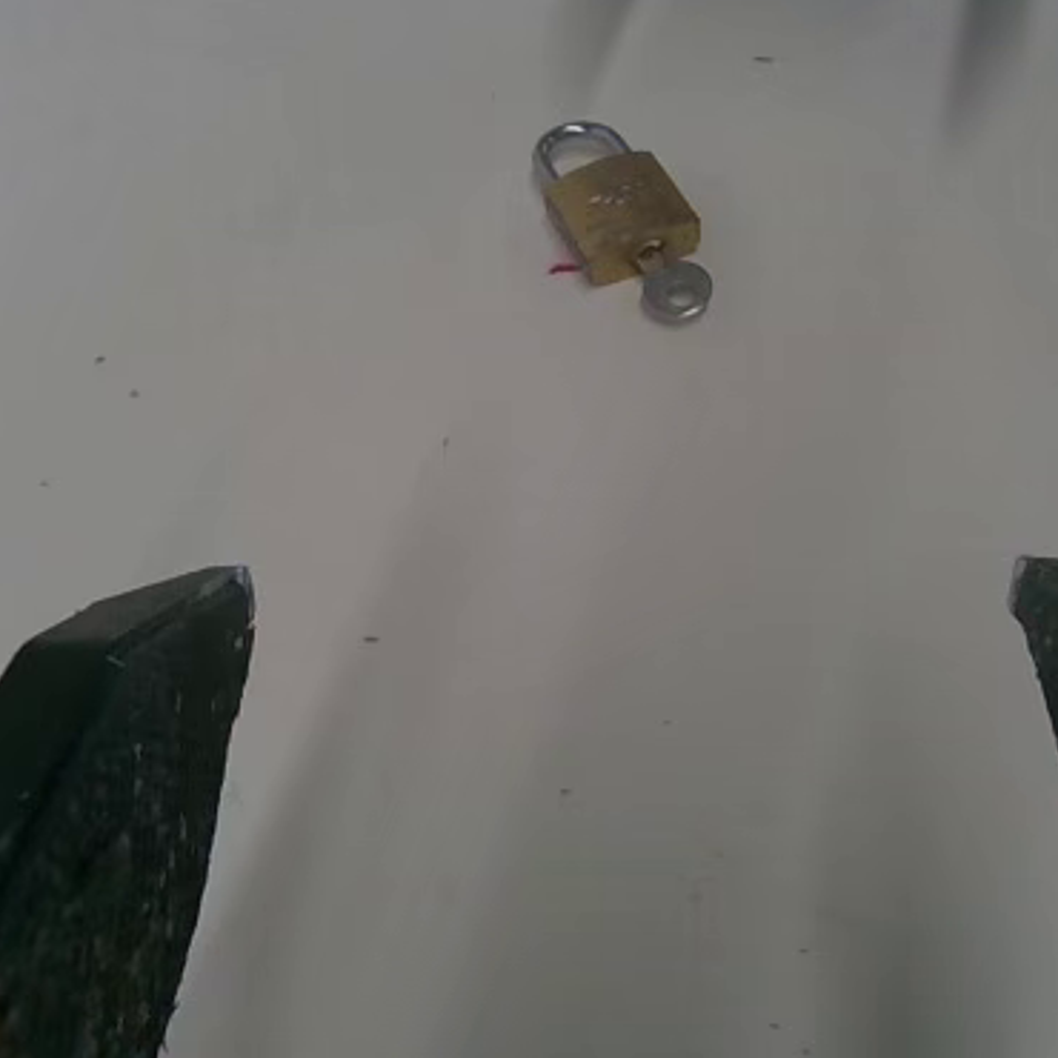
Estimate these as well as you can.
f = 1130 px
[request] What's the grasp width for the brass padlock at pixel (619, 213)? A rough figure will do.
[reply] 1 inch
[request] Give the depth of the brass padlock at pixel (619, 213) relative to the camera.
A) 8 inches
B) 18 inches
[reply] A
